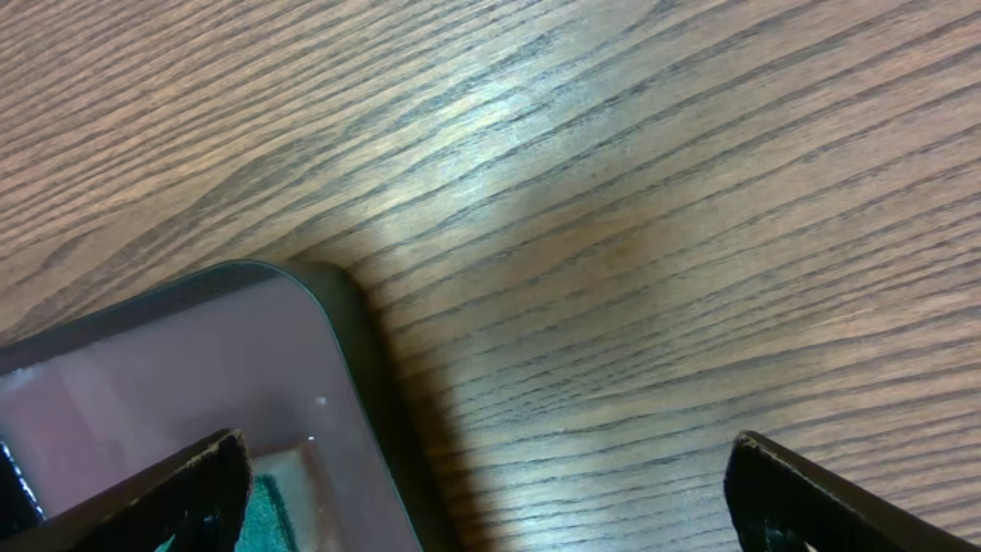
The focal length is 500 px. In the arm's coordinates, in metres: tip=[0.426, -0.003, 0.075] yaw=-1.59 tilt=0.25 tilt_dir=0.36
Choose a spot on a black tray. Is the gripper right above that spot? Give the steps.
Black tray: at (186, 368)
Going straight down, the gripper lands at: (509, 329)
Error right in the image ≈ -0.124 m
Error up in the image ≈ -0.020 m
Image right, in the arm's axes = (cos(yaw), sin(yaw)) = (cos(-1.59), sin(-1.59)) = (-0.019, -1.000)
Image up, in the arm's axes = (-sin(yaw), cos(yaw)) = (1.000, -0.019)
Move = error right * image right + error up * image up = -0.124 * (-0.019, -1.000) + (-0.020) * (1.000, -0.019) = (-0.018, 0.124) m
Target = tip + move = (0.426, -0.003) + (-0.018, 0.124) = (0.408, 0.121) m
Length of the move = sqrt((-0.018)^2 + 0.124^2) = 0.125 m
Lined up (within 0.02 m)? 0.125 >= 0.02, so no
